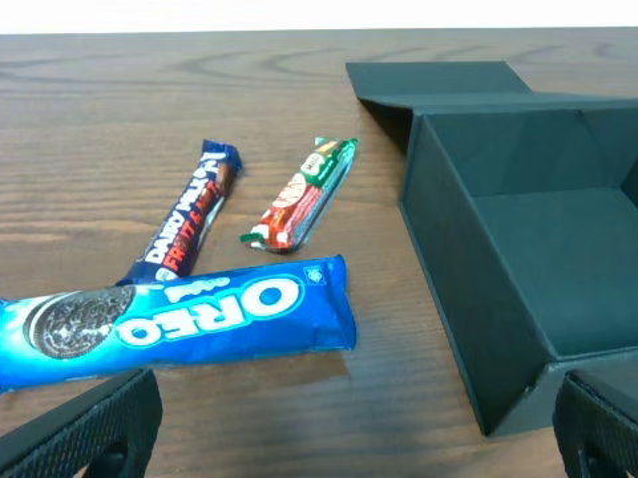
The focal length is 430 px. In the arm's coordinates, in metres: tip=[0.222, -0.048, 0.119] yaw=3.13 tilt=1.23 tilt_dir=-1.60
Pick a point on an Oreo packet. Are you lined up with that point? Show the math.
Oreo packet: at (266, 311)
Spot straight below the gripper: below the picture
Gap right in the picture: about -0.038 m
Gap up in the picture: about 0.085 m
Picture right, in the arm's axes = (cos(yaw), sin(yaw)) = (cos(3.13), sin(3.13)) = (-1.000, 0.012)
Picture up, in the arm's axes = (-sin(yaw), cos(yaw)) = (-0.012, -1.000)
Move = gap right * picture right + gap up * picture up = -0.038 * (-1.000, 0.012) + 0.085 * (-0.012, -1.000) = (0.037, -0.085) m
New position = tip + move = (0.222, -0.048) + (0.037, -0.085) = (0.259, -0.133) m
Length of the move = sqrt(0.037^2 + (-0.085)^2) = 0.093 m
Lined up (within 0.02 m)? 0.093 >= 0.02, so no
